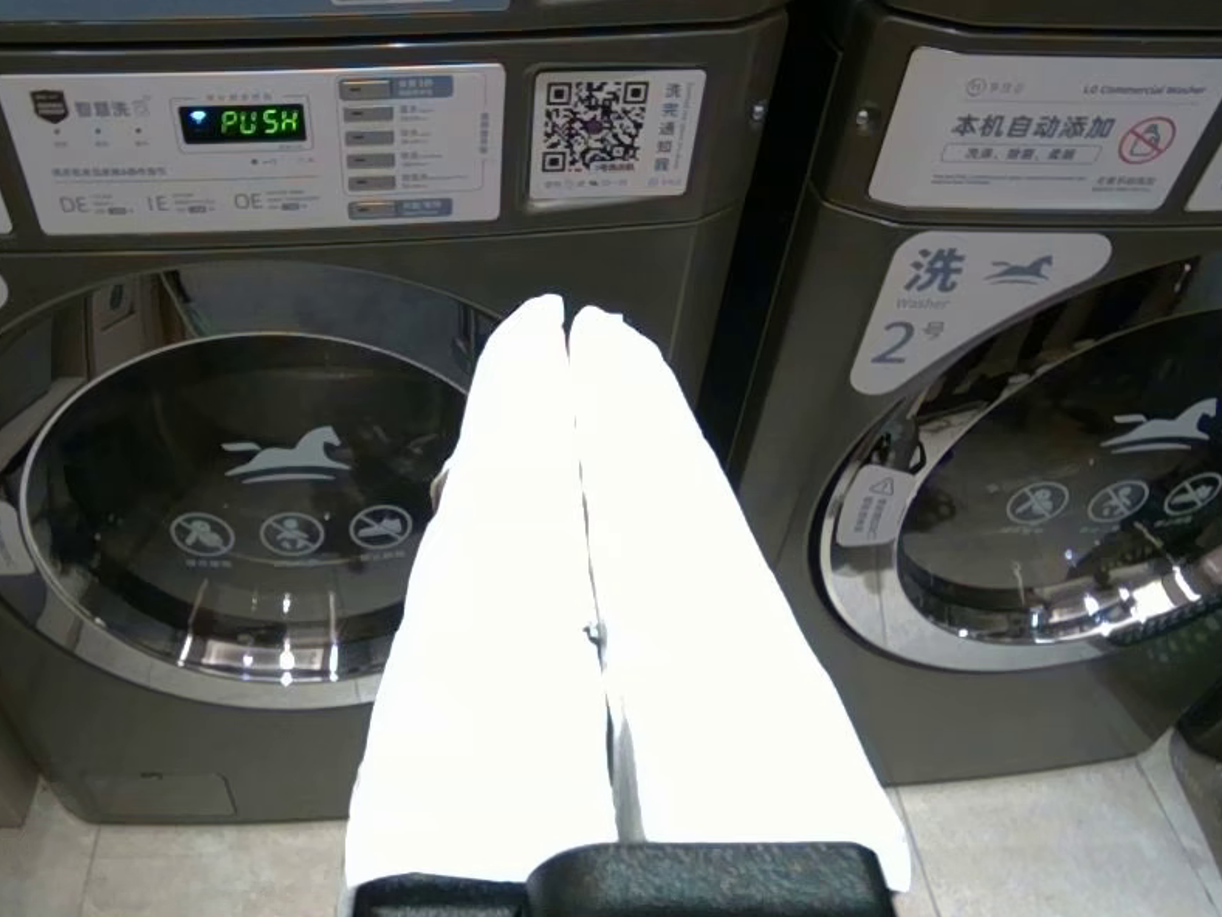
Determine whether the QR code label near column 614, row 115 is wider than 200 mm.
Nope
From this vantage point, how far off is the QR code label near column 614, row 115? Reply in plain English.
Maybe 604 mm.
